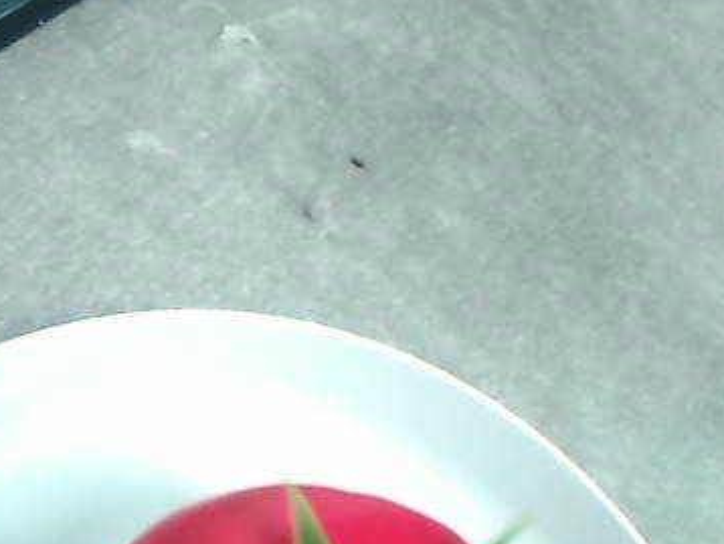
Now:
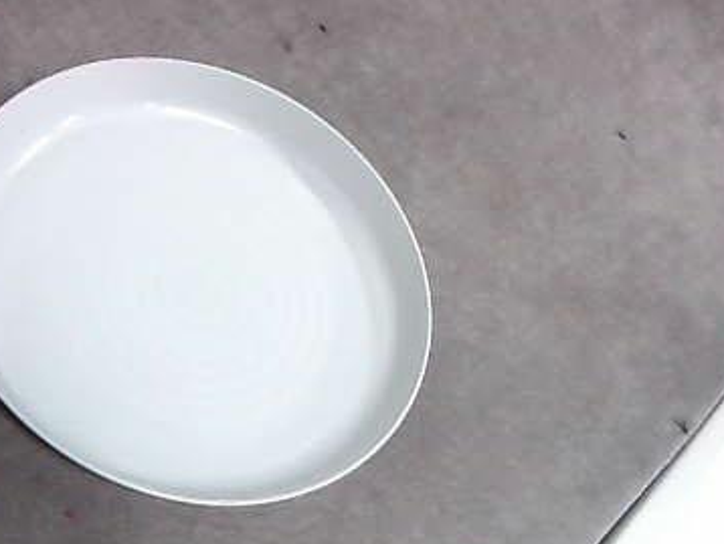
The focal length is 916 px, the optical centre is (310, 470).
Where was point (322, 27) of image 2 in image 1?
[358, 162]
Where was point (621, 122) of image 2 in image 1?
out of view
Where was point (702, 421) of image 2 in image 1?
out of view
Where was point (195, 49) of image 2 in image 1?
[143, 259]
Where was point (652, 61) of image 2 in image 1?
out of view
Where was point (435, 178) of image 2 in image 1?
[615, 397]
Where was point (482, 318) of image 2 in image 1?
out of view
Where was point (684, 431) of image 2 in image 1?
out of view
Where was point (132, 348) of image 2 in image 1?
out of view
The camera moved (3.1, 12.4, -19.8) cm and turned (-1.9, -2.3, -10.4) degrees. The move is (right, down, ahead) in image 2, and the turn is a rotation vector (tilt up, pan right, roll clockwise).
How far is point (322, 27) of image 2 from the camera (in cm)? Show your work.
In image 1: (358, 162)
Lens distortion: small
Without the rotation = (358, 162) rotated by (1.9, 2.3, 10.4) degrees = (454, 144)
Parallax in x = 454 - 322 = 132 px
Pixels from centre = 454 - 310 = 144 px
Depth = (focal length * move right - pixels from centre * move ahead) / parallax = (916 * 3.1 - 144 * (-19.8)) / 132 = (2839.6 - (-2851.2)) / 132 = 5690.8 / 132 = 43.1 cm
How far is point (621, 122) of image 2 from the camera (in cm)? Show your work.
In image 1: out of view, so can't triangulate
Estimated depth: about 48.5 cm
